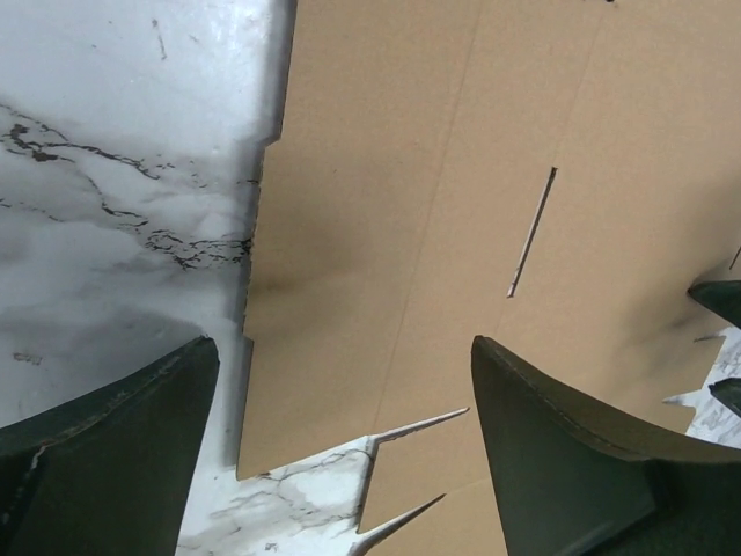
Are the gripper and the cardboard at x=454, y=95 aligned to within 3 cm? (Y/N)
N
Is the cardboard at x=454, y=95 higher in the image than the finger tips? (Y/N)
Y
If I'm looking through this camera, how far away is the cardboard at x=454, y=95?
16.3 cm
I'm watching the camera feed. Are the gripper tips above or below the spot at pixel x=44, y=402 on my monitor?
above
